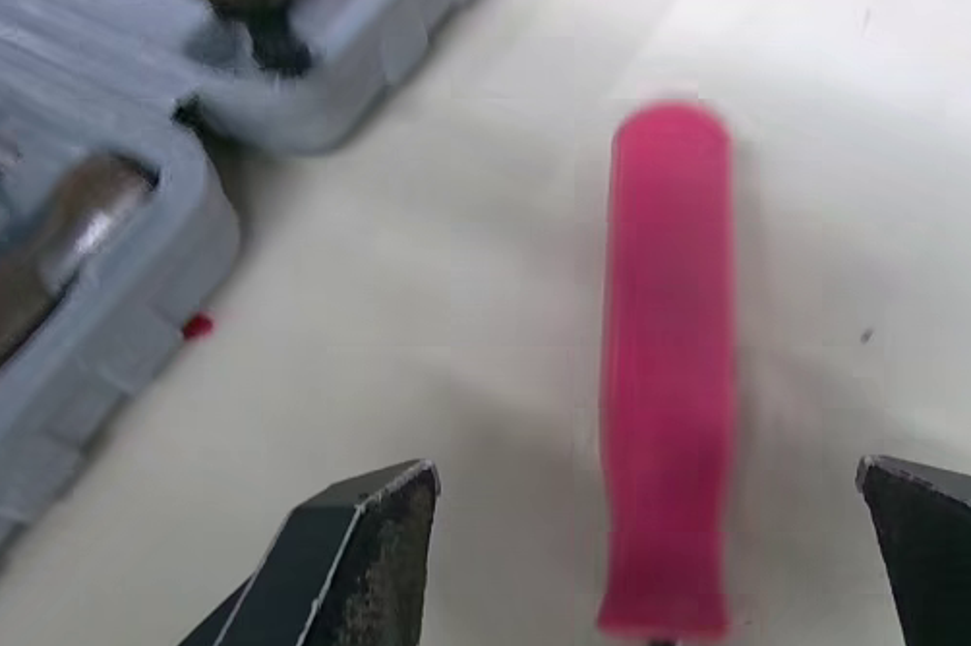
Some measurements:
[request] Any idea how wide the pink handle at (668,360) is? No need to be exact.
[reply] 2 centimetres wide.
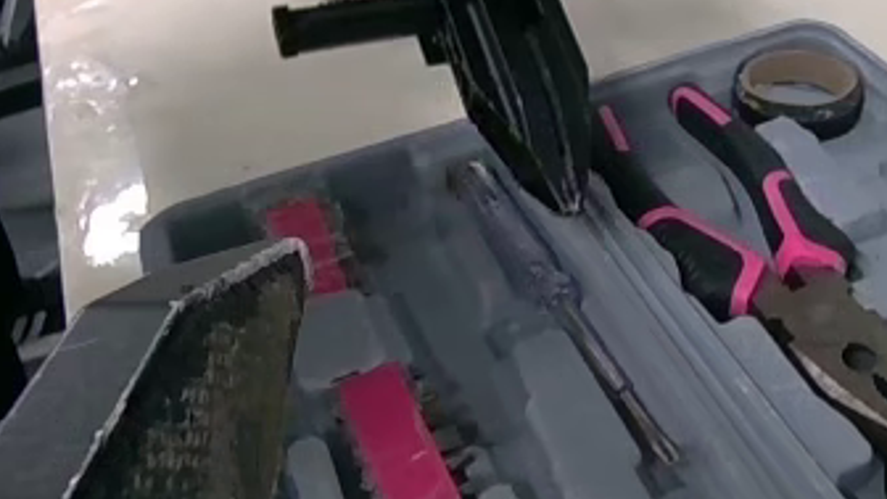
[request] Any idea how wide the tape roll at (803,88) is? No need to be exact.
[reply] 4 centimetres wide.
